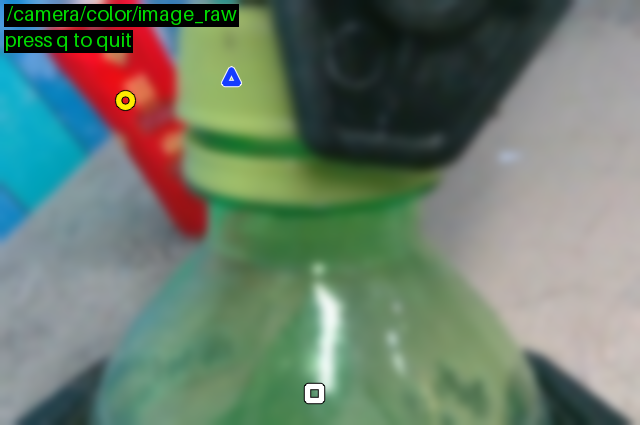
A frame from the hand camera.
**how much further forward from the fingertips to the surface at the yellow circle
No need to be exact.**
about 28 centimeters

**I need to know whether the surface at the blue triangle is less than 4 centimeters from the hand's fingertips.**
no

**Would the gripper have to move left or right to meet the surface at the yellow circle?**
left

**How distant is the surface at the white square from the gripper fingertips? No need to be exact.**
about 3 centimeters

